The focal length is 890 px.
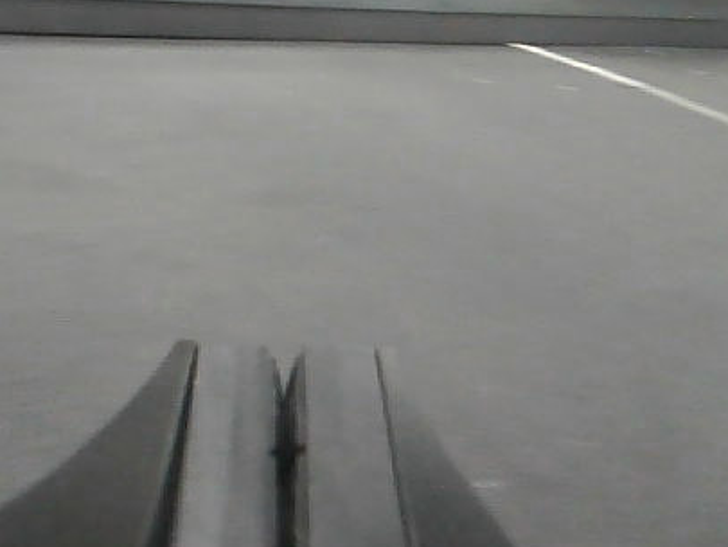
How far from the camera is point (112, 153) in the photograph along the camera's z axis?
61.3 centimetres

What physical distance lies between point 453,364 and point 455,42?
0.815m

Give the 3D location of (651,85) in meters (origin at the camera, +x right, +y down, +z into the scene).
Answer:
(0.327, -0.217, 1.053)

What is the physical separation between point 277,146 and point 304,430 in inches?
23.64

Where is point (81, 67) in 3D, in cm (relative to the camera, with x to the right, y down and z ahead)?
(-26.6, -19.5, 80.9)

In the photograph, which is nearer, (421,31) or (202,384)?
(202,384)

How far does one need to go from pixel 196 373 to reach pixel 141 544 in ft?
0.133

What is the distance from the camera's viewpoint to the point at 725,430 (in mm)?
411

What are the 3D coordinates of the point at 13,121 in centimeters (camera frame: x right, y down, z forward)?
(-26.0, -11.3, 63.3)

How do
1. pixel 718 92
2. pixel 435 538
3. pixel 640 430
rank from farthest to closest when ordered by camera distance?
1. pixel 718 92
2. pixel 640 430
3. pixel 435 538

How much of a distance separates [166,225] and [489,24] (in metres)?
0.768

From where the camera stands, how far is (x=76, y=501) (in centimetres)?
8.3

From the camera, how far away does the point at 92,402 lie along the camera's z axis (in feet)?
1.130

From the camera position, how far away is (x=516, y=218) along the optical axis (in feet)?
2.035

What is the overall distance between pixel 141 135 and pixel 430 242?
0.245 meters

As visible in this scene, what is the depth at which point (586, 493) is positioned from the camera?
0.350 meters

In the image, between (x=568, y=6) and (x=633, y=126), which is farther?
(x=568, y=6)

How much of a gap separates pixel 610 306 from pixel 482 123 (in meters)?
0.354

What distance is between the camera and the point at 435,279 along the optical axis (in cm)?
50.9

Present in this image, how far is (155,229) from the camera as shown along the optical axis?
51.1cm

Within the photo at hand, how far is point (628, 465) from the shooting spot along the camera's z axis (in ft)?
1.227

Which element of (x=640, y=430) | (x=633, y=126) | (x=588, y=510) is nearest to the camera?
(x=588, y=510)

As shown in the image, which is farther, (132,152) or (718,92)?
(718,92)
